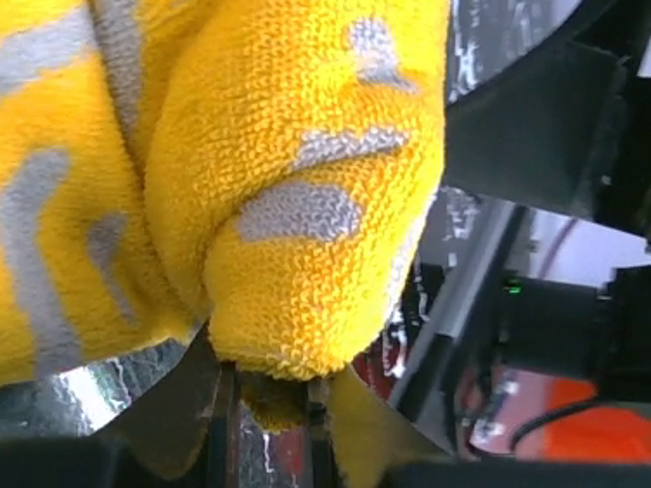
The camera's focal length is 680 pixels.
Fingertips: closer than 3 centimeters to the yellow towel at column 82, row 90? Yes or no?
=> no
